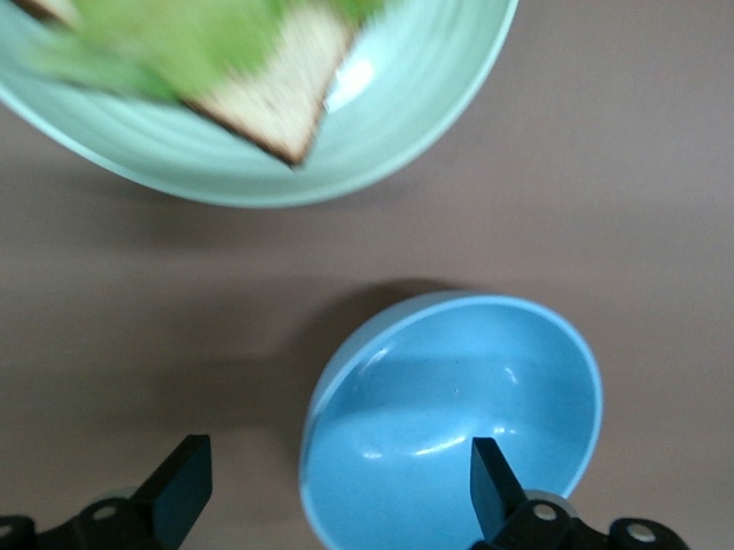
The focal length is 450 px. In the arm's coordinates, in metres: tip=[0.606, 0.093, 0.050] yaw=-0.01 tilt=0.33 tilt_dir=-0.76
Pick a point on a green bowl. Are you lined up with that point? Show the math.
Green bowl: at (419, 63)
Where the gripper would land: (328, 400)
Offset right in the image: about 0.048 m
Offset up in the image: about 0.137 m
Image right, in the arm's axes = (cos(yaw), sin(yaw)) = (cos(-0.01), sin(-0.01)) = (1.000, -0.010)
Image up, in the arm's axes = (-sin(yaw), cos(yaw)) = (0.010, 1.000)
Move = offset right * image right + offset up * image up = 0.048 * (1.000, -0.010) + 0.137 * (0.010, 1.000) = (0.049, 0.137) m
New position = tip + move = (0.606, 0.093) + (0.049, 0.137) = (0.655, 0.230) m
Length of the move = sqrt(0.049^2 + 0.137^2) = 0.145 m
Lined up (within 0.02 m)? 0.145 >= 0.02, so no
